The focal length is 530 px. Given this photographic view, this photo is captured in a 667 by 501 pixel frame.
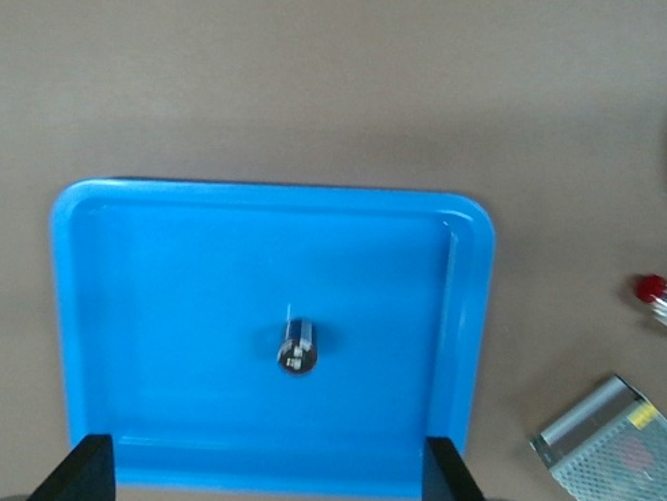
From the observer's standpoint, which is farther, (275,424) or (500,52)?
(275,424)

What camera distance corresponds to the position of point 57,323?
432 mm

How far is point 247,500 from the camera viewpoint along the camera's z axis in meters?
0.482

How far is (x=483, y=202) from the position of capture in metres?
0.426

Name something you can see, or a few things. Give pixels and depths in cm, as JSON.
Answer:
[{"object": "capacitor", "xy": [297, 346], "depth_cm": 39.2}, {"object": "blue tray", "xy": [136, 329], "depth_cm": 43.4}]

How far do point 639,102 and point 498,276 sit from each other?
16.6cm

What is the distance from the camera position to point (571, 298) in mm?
449

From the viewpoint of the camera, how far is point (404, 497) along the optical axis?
45.1cm

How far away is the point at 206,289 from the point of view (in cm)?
42.9

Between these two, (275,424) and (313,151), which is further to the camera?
(275,424)

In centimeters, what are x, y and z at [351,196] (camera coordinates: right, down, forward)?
(1.3, -4.0, 39.0)

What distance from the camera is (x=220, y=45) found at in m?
0.387

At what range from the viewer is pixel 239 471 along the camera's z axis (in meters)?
0.450

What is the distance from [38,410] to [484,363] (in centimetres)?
39.8

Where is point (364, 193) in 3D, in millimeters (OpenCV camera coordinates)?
(22, -42, 390)

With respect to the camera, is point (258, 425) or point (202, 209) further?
point (258, 425)

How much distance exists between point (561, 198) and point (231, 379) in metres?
0.311

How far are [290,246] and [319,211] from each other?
37mm
